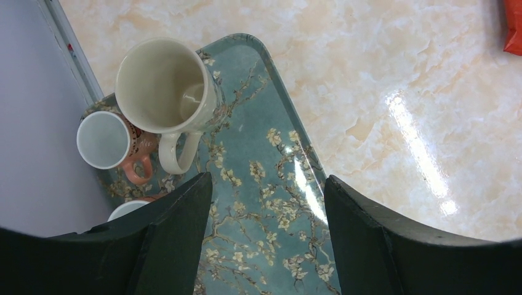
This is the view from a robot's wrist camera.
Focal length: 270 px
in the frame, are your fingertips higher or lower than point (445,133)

lower

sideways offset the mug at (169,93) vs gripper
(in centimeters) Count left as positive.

12.6

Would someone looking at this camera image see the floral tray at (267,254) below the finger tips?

yes

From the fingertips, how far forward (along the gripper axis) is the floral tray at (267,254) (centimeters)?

4.9

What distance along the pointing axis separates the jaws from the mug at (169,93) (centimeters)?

19.6

